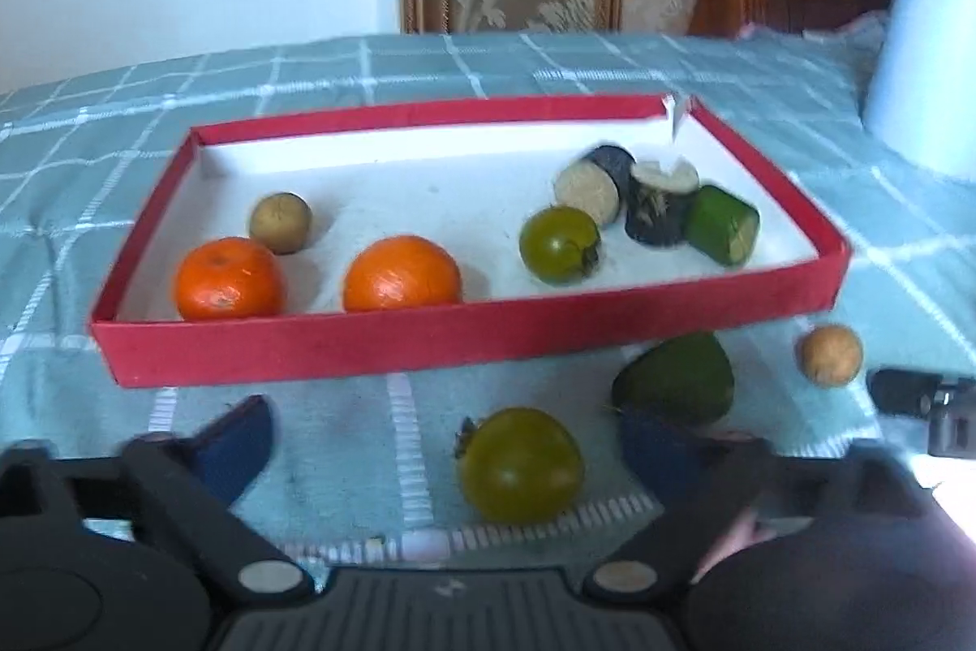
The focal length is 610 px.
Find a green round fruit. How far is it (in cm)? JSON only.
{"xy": [557, 246], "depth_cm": 24.3}
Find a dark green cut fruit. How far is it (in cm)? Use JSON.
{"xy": [676, 377], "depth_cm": 18.1}
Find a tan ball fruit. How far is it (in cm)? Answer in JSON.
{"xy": [828, 355], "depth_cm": 19.3}
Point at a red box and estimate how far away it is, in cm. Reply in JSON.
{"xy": [466, 339], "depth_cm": 20.7}
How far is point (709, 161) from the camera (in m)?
0.344
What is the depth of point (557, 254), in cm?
24.3
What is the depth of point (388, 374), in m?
0.217
